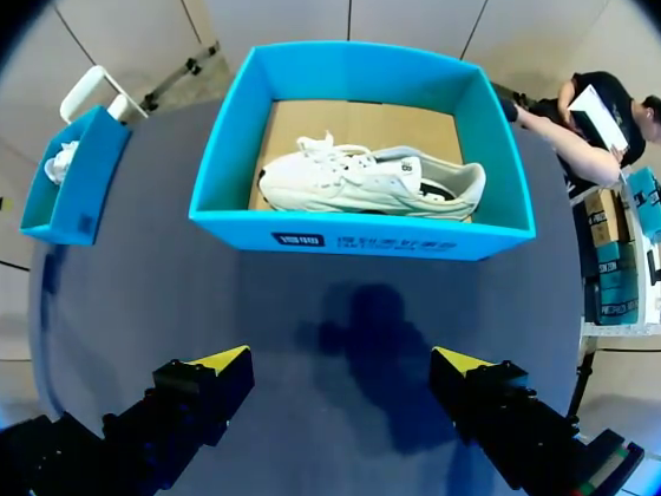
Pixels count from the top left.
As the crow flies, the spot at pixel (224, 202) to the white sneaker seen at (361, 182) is 6.6 inches.
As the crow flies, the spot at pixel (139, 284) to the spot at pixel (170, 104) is 77.2 inches.
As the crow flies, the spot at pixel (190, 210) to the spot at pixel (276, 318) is 7.4 inches.
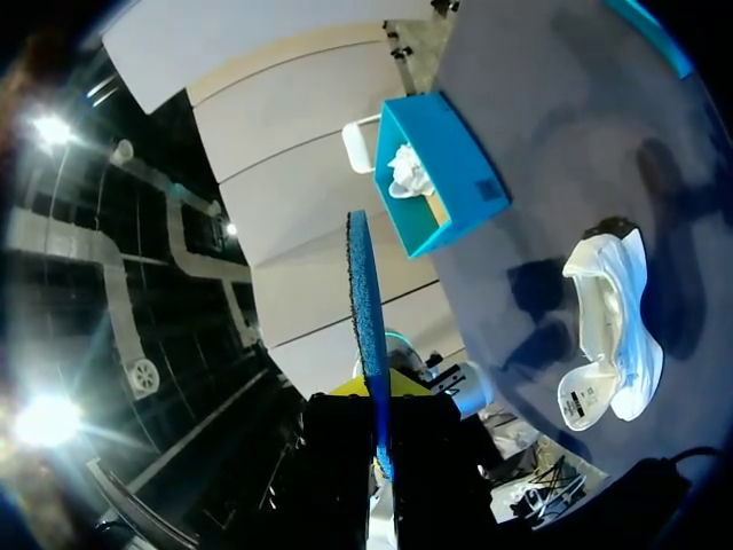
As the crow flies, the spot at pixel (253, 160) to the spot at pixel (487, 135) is 74.5 inches.
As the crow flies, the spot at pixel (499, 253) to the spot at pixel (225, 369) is 216.4 inches.
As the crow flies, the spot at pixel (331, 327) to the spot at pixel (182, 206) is 180.7 inches.
